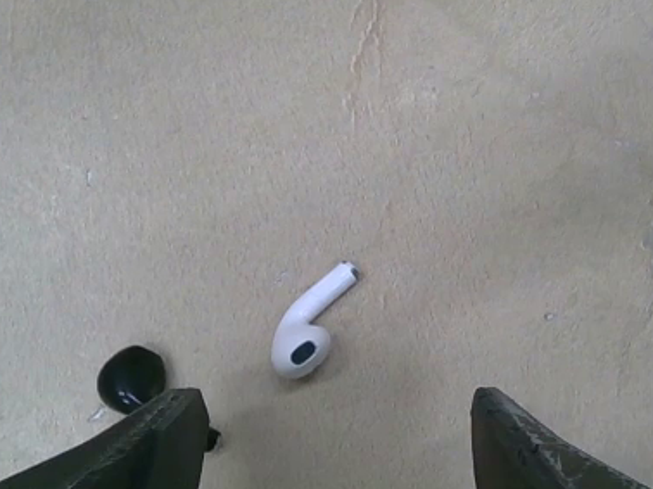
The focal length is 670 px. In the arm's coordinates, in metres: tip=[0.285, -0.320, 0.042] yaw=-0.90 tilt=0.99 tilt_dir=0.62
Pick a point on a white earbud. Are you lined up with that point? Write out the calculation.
White earbud: at (301, 344)
Where the gripper would land if it went straight down: (329, 402)
Gap right in the image ≈ -0.007 m
Gap up in the image ≈ 0.013 m
Image right, in the arm's axes = (cos(yaw), sin(yaw)) = (cos(-0.90), sin(-0.90)) = (0.622, -0.783)
Image up, in the arm's axes = (-sin(yaw), cos(yaw)) = (0.783, 0.622)
Move = gap right × image right + gap up × image up = -0.007 × (0.622, -0.783) + 0.013 × (0.783, 0.622) = (0.006, 0.014) m
Goal = tip + move = (0.285, -0.320) + (0.006, 0.014) = (0.291, -0.306) m
Distance to move = √(0.006² + 0.014²) = 0.015 m
Lined up (within 0.02 m)? 0.015 < 0.02, so yes
